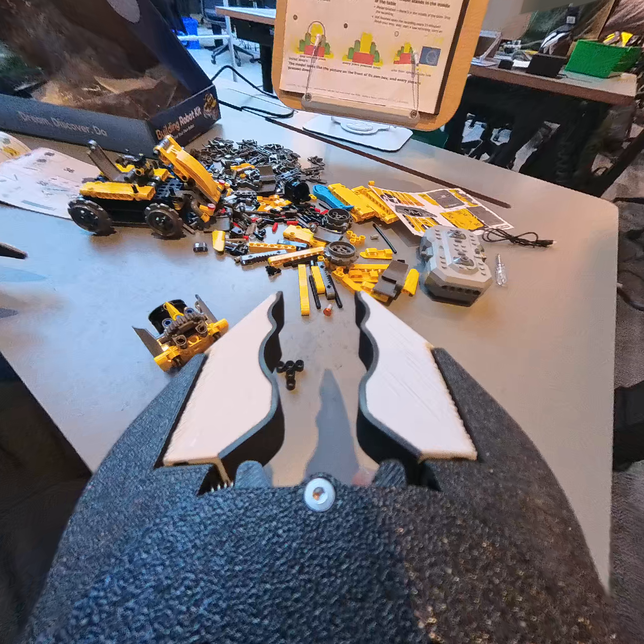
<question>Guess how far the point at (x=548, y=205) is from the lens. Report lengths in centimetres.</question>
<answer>roughly 46.3 cm</answer>
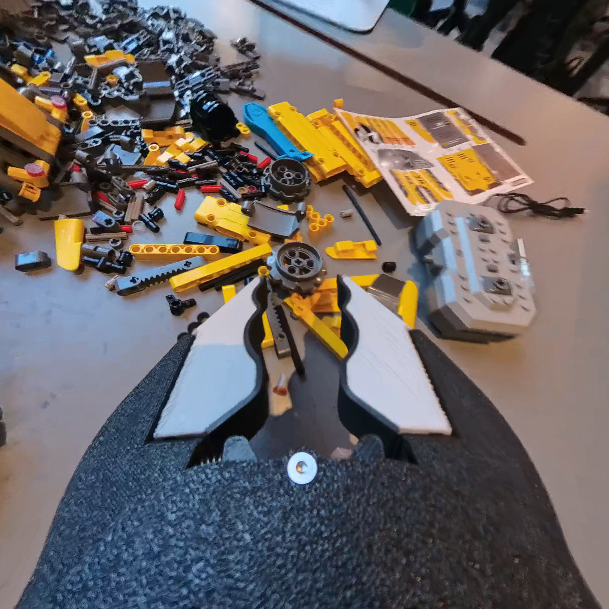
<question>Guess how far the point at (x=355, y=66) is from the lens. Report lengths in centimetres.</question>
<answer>roughly 31.1 cm</answer>
